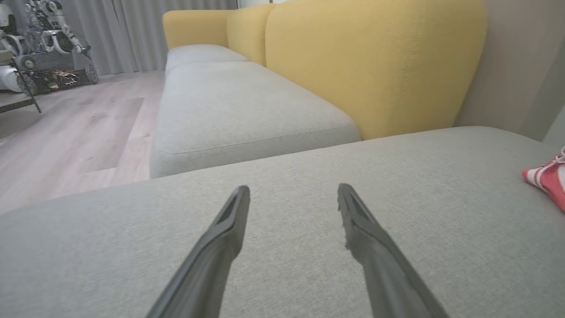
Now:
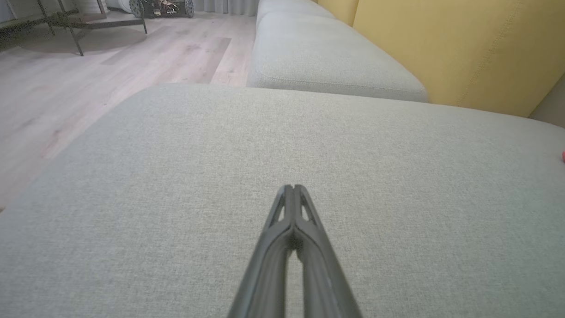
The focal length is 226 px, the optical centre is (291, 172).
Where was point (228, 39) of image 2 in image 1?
[141, 99]
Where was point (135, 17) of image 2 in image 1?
[26, 96]
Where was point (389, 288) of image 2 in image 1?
out of view
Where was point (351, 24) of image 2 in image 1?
[264, 64]
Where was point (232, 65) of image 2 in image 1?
[148, 128]
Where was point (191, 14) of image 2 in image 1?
[95, 80]
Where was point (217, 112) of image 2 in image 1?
[64, 266]
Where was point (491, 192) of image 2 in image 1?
[487, 284]
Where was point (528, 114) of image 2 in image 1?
[454, 119]
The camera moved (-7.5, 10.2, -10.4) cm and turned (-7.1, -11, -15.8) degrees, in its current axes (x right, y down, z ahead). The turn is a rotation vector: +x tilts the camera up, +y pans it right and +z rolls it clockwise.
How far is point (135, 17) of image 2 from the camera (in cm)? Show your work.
In image 1: (26, 96)
Lens distortion: too large to triangulate
Depth ≈ 240.4 cm
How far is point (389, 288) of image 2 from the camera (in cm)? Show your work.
In image 1: out of view, so can't triangulate
Depth ≈ 19.3 cm
